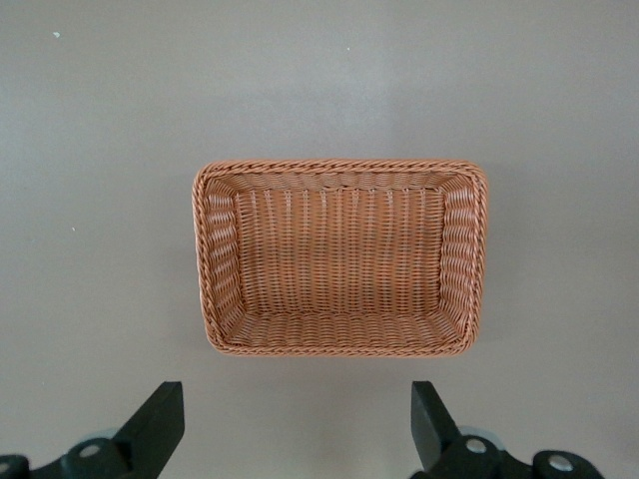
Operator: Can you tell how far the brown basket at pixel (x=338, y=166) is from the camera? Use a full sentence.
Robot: The camera's distance to the brown basket at pixel (x=338, y=166) comes out to 439 millimeters.
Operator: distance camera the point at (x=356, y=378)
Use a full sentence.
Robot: The range from the camera to the point at (x=356, y=378) is 558 millimeters.
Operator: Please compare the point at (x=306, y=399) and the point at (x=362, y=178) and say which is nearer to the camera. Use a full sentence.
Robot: Between the point at (x=306, y=399) and the point at (x=362, y=178), the one that comes first in depth is the point at (x=362, y=178).
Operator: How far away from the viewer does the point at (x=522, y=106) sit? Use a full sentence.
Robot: By my estimate, the point at (x=522, y=106) is 478 millimeters from the camera.
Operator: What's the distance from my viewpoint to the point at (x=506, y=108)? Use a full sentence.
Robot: By my estimate, the point at (x=506, y=108) is 479 millimeters from the camera.
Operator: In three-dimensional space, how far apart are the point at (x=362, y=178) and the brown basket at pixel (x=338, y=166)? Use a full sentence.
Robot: The real-world distance between the point at (x=362, y=178) and the brown basket at pixel (x=338, y=166) is approximately 42 millimeters.
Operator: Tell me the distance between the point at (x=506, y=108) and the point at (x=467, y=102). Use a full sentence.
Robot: The estimated distance from the point at (x=467, y=102) to the point at (x=506, y=108) is 49 millimeters.
